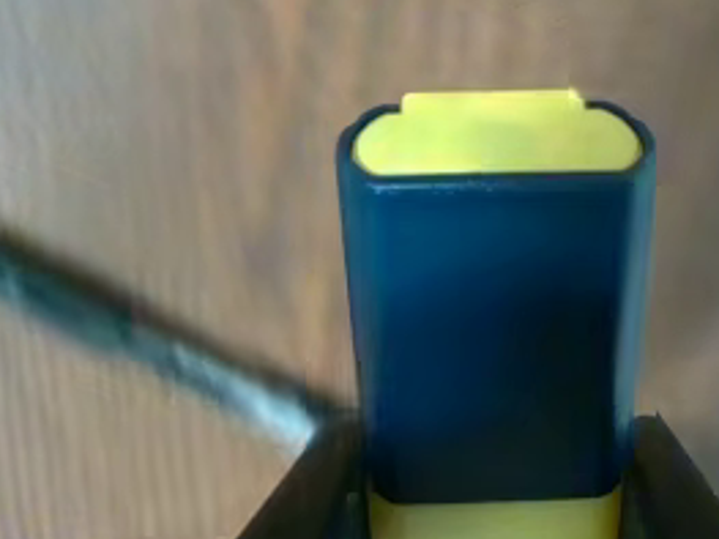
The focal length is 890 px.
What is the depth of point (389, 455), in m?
0.079
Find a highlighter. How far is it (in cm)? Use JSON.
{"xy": [490, 179], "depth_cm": 7.0}
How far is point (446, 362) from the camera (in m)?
0.075
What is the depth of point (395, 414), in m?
0.077
